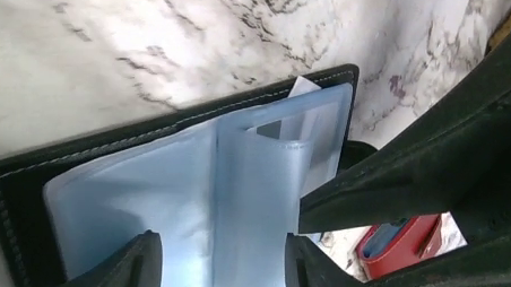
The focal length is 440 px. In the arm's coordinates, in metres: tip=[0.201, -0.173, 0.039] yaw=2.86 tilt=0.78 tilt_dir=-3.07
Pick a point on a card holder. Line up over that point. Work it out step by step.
Card holder: at (205, 176)
Where the gripper would land: (184, 214)
Gap right in the picture ≈ 0.011 m
Gap up in the picture ≈ 0.012 m
Picture right, in the arm's axes = (cos(yaw), sin(yaw)) = (cos(2.86), sin(2.86)) = (-0.961, 0.278)
Picture up, in the arm's axes = (-sin(yaw), cos(yaw)) = (-0.278, -0.961)
Move = gap right × picture right + gap up × picture up = 0.011 × (-0.961, 0.278) + 0.012 × (-0.278, -0.961) = (-0.014, -0.008) m
New position = tip + move = (0.201, -0.173) + (-0.014, -0.008) = (0.187, -0.181) m
Length of the move = √((-0.014)² + (-0.008)²) = 0.016 m
Lined up to begin with (within 0.02 m)? 0.016 < 0.02, so yes
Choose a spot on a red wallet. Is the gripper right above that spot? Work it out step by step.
Red wallet: at (415, 243)
Where the gripper would land: (184, 214)
Gap right in the picture ≈ 0.187 m
Gap up in the picture ≈ -0.123 m
Picture right, in the arm's axes = (cos(yaw), sin(yaw)) = (cos(2.86), sin(2.86)) = (-0.961, 0.278)
Picture up, in the arm's axes = (-sin(yaw), cos(yaw)) = (-0.278, -0.961)
Move = gap right × picture right + gap up × picture up = 0.187 × (-0.961, 0.278) + (-0.123) × (-0.278, -0.961) = (-0.146, 0.170) m
New position = tip + move = (0.201, -0.173) + (-0.146, 0.170) = (0.055, -0.003) m
Length of the move = √((-0.146)² + 0.170²) = 0.224 m
Lined up (within 0.02 m)? 0.224 ≥ 0.02, so no
